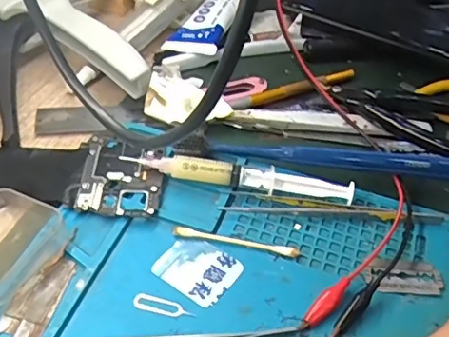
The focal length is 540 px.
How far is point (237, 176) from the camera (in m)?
0.325
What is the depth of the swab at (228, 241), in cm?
30.7
